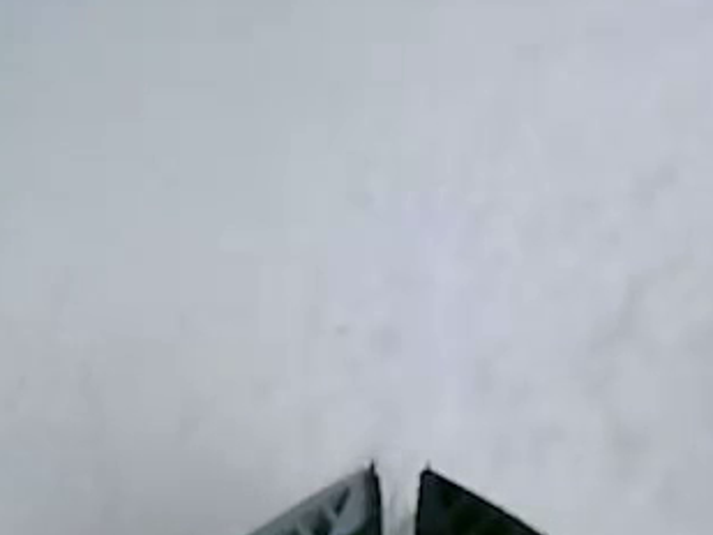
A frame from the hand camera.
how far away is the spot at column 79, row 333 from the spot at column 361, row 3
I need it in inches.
approximately 4.1 in
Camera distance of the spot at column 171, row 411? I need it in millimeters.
approximately 220 mm
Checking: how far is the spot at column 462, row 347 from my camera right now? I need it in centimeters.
approximately 21.1 cm
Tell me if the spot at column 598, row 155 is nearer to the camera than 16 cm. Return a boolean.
false
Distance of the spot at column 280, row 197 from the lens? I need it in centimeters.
approximately 24.0 cm
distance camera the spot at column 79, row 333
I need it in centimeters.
approximately 23.5 cm
